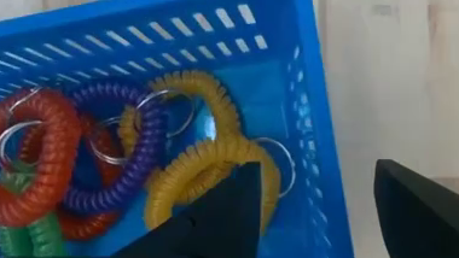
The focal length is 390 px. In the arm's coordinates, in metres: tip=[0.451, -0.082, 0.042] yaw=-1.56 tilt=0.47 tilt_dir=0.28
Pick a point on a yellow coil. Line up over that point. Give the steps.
Yellow coil: pixel (205, 173)
Where the gripper would land: (322, 177)
Gap right in the image: about -0.046 m
Gap up in the image: about -0.001 m
Image right, in the arm's axes = (cos(yaw), sin(yaw)) = (cos(-1.56), sin(-1.56)) = (0.011, -1.000)
Image up, in the arm's axes = (-sin(yaw), cos(yaw)) = (1.000, 0.011)
Move = gap right * image right + gap up * image up = -0.046 * (0.011, -1.000) + (-0.001) * (1.000, 0.011) = (-0.002, 0.046) m
Goal = tip + move = (0.451, -0.082) + (-0.002, 0.046) = (0.449, -0.036) m
Distance to move = sqrt((-0.002)^2 + 0.046^2) = 0.046 m
Lined up before the move (within 0.02 m)? 0.046 >= 0.02, so no
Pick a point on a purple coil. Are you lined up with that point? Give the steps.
Purple coil: pixel (128, 147)
Where the gripper would land: (322, 177)
Gap right in the image: about -0.077 m
Gap up in the image: about 0.009 m
Image right, in the arm's axes = (cos(yaw), sin(yaw)) = (cos(-1.56), sin(-1.56)) = (0.011, -1.000)
Image up, in the arm's axes = (-sin(yaw), cos(yaw)) = (1.000, 0.011)
Move = gap right * image right + gap up * image up = -0.077 * (0.011, -1.000) + 0.009 * (1.000, 0.011) = (0.008, 0.077) m
Goal = tip + move = (0.451, -0.082) + (0.008, 0.077) = (0.459, -0.005) m
Distance to move = sqrt(0.008^2 + 0.077^2) = 0.077 m
Lined up (within 0.02 m)? 0.077 >= 0.02, so no
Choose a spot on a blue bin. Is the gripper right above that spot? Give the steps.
Blue bin: pixel (314, 83)
Where the gripper would land: (322, 177)
Gap right in the image: about -0.002 m
Gap up in the image: about 0.025 m
Image right, in the arm's axes = (cos(yaw), sin(yaw)) = (cos(-1.56), sin(-1.56)) = (0.011, -1.000)
Image up, in the arm's axes = (-sin(yaw), cos(yaw)) = (1.000, 0.011)
Move = gap right * image right + gap up * image up = -0.002 * (0.011, -1.000) + 0.025 * (1.000, 0.011) = (0.025, 0.002) m
Goal = tip + move = (0.451, -0.082) + (0.025, 0.002) = (0.476, -0.080) m
Distance to move = sqrt(0.025^2 + 0.002^2) = 0.025 m
Lined up (within 0.02 m)? 0.025 >= 0.02, so no
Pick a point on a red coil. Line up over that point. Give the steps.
Red coil: pixel (12, 173)
Where the gripper would land: (322, 177)
Gap right in the image: about -0.113 m
Gap up in the image: about 0.000 m
Image right, in the arm's axes = (cos(yaw), sin(yaw)) = (cos(-1.56), sin(-1.56)) = (0.011, -1.000)
Image up, in the arm's axes = (-sin(yaw), cos(yaw)) = (1.000, 0.011)
Move = gap right * image right + gap up * image up = -0.113 * (0.011, -1.000) + 0.000 * (1.000, 0.011) = (-0.001, 0.113) m
Goal = tip + move = (0.451, -0.082) + (-0.001, 0.113) = (0.450, 0.031) m
Distance to move = sqrt((-0.001)^2 + 0.113^2) = 0.113 m
Lined up before the move (within 0.02 m)? 0.113 >= 0.02, so no
